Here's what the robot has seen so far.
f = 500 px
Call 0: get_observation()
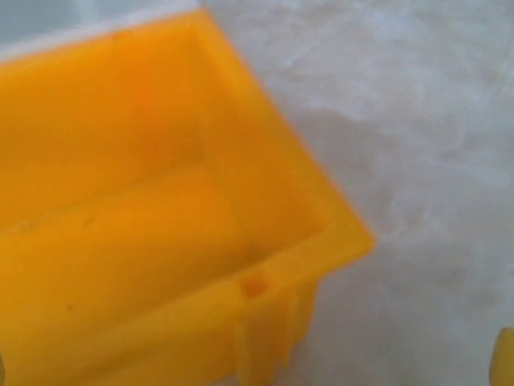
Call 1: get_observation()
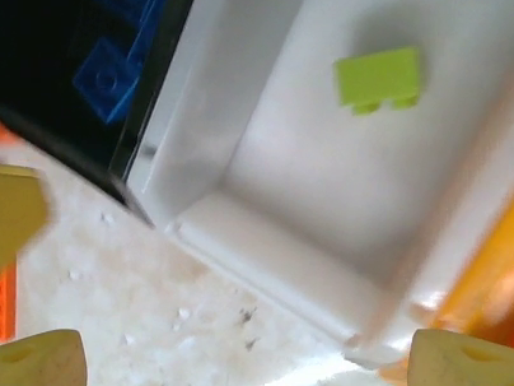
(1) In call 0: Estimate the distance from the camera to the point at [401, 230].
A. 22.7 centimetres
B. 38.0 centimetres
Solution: A. 22.7 centimetres
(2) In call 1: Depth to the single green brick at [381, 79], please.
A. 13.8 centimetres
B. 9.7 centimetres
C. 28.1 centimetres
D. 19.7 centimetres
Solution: D. 19.7 centimetres
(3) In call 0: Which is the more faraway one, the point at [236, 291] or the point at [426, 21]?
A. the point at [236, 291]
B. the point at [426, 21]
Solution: B. the point at [426, 21]
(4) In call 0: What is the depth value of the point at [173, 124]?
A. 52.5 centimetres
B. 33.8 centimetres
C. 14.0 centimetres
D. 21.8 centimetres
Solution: D. 21.8 centimetres
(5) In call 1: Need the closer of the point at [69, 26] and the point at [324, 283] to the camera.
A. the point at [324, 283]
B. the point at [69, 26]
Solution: A. the point at [324, 283]
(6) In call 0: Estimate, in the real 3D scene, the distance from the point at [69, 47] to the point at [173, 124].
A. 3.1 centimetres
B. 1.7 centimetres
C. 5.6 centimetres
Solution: C. 5.6 centimetres
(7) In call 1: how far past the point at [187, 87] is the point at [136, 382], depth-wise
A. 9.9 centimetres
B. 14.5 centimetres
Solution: B. 14.5 centimetres
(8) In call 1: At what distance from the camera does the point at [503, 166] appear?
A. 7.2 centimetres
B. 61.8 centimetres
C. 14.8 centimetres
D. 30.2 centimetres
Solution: C. 14.8 centimetres
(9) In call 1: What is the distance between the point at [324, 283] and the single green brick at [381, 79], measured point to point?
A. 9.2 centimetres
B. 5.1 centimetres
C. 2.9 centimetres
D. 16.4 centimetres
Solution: A. 9.2 centimetres
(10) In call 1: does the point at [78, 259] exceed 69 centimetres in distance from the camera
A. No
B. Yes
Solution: A. No
